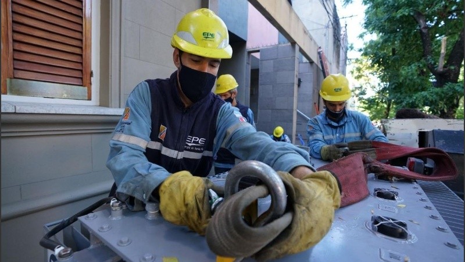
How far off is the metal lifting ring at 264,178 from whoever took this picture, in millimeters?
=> Approx. 496 millimeters
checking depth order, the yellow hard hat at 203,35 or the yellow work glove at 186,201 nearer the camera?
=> The yellow work glove
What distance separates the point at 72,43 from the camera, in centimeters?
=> Approx. 145.6 centimeters
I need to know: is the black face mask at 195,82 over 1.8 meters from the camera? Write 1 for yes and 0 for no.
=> 0
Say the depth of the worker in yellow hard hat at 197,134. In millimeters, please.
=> Approx. 1110 millimeters
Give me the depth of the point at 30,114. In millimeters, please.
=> Approx. 1175 millimeters
